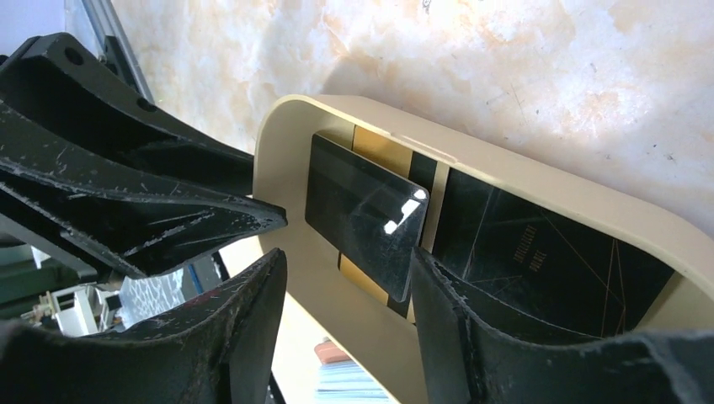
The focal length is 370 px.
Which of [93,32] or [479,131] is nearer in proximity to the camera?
[479,131]

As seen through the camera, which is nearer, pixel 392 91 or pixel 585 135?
pixel 585 135

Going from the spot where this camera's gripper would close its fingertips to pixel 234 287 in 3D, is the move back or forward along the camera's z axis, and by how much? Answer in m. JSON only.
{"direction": "back", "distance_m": 0.051}

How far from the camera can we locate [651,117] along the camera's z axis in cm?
10.6

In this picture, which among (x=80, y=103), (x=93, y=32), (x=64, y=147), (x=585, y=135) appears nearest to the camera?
(x=585, y=135)

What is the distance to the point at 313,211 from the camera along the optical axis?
0.656ft

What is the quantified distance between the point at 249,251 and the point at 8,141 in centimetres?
19.3

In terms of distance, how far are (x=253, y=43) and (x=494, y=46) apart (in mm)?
167

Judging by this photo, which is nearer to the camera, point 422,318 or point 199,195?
point 422,318

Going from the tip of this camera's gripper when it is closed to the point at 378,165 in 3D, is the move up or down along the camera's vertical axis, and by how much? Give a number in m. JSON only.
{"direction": "up", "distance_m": 0.038}

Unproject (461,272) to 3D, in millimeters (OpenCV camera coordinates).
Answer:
(43, 28, 149)

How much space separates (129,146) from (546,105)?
7.37 inches

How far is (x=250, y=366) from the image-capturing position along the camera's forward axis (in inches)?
3.62

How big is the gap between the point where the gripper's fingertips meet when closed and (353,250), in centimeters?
3.7

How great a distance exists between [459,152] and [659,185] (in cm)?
6.0

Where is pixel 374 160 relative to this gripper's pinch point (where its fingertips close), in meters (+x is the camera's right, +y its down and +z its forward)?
(0.012, -0.041, 0.020)

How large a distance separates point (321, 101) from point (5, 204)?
0.133m

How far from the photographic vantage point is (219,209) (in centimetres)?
17.5

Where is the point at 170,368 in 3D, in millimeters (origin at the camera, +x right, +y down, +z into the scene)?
(-27, 24, 52)

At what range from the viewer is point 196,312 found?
0.266 feet

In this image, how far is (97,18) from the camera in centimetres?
47.3

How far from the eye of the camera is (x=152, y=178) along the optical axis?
0.517 feet

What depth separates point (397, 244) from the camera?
164mm

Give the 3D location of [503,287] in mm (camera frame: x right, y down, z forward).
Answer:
(55, 31, 138)

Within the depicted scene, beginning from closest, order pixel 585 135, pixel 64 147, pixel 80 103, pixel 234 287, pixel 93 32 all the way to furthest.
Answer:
1. pixel 234 287
2. pixel 585 135
3. pixel 64 147
4. pixel 80 103
5. pixel 93 32

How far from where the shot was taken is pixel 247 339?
0.292ft
